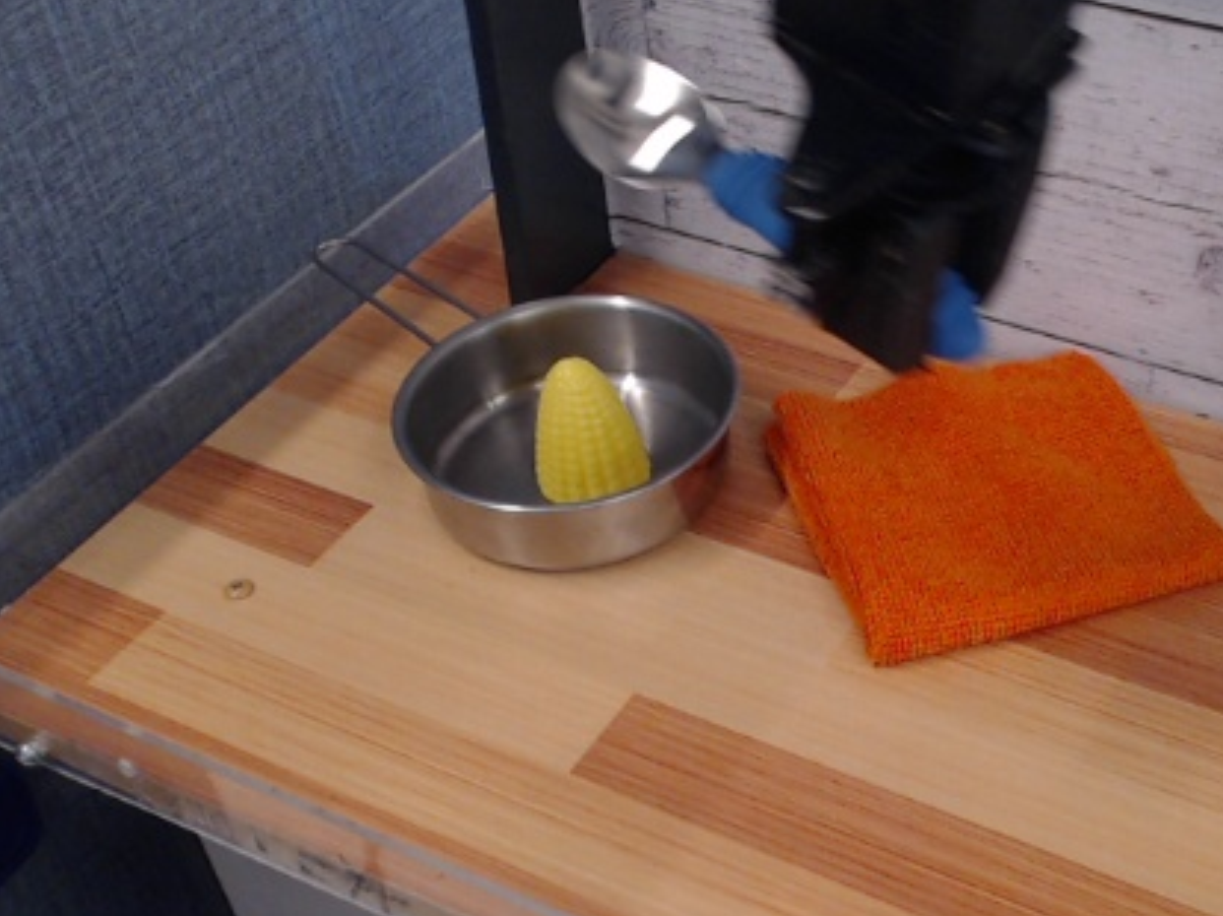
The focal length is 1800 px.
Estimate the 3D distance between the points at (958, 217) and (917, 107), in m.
0.06
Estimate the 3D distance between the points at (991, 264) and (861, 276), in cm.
3.7
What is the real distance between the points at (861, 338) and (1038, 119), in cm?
6.0
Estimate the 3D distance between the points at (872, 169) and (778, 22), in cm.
4.3
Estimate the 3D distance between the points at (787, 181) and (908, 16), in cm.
3.9
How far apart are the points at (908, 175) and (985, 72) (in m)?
0.03
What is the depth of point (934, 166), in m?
0.37
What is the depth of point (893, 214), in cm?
35.3
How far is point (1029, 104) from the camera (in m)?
0.38
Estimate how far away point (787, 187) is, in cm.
33.3
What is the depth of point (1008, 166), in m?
0.38
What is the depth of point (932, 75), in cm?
34.2
